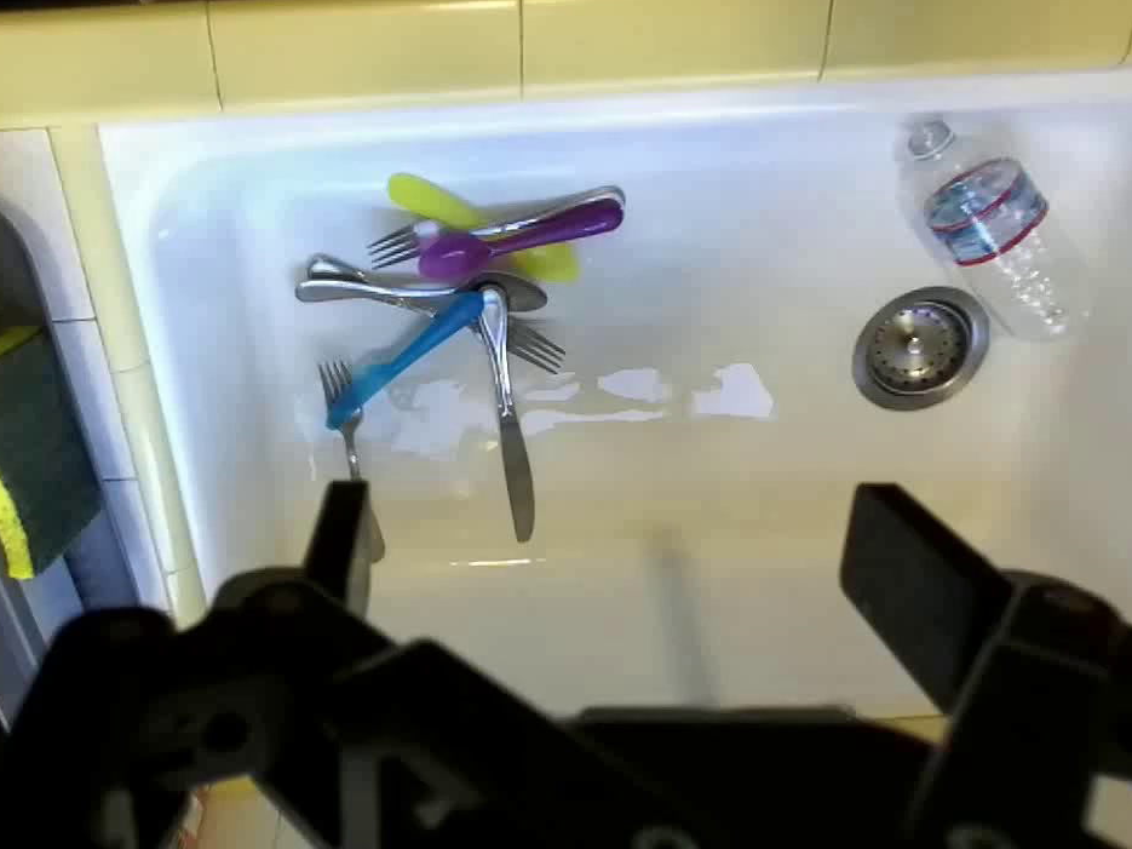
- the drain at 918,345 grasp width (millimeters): 107
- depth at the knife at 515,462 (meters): 0.768
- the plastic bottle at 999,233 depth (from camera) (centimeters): 64.0
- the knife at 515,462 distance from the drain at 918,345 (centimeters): 33.9
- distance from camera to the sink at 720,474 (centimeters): 77.7
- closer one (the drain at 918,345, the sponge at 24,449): sponge
